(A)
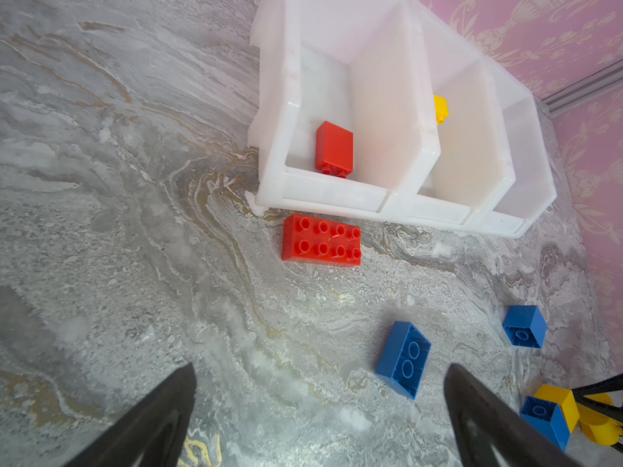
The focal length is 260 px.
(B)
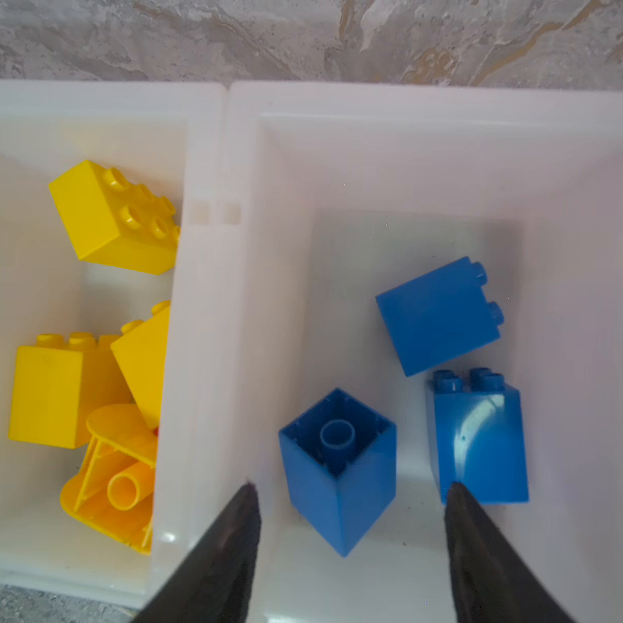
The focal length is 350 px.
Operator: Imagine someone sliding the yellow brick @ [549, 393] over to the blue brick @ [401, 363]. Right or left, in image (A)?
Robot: left
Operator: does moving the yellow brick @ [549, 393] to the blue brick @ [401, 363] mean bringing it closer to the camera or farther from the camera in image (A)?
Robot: closer
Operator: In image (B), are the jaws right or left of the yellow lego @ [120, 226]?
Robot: right
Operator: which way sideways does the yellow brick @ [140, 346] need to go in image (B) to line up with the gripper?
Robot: right
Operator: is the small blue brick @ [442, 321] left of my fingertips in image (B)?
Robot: no
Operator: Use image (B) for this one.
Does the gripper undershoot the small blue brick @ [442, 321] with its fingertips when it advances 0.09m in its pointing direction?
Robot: no
